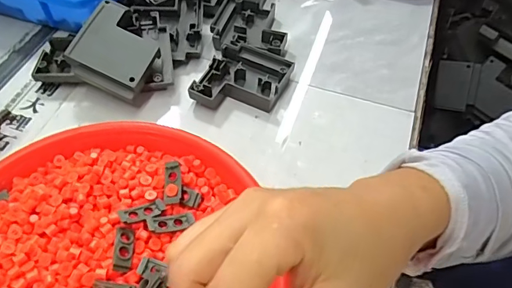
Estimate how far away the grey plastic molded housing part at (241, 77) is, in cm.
43.1
